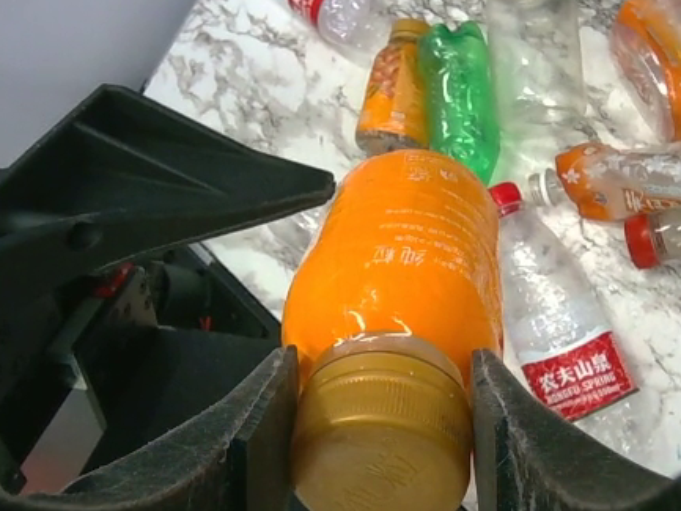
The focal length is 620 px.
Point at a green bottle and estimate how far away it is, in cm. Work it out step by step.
Location: (450, 55)
Opposite edges: (426, 108), (492, 100)
Apparent size = sqrt((492 - 426)^2 + (108 - 100)^2) = 66 px
True size ≈ 5.4 cm
Depth = focal length * true size / apparent size = 620 * 5.4 / 66 = 50.7 cm
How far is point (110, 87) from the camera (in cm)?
19.7
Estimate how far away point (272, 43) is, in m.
0.656
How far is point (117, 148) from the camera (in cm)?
18.7
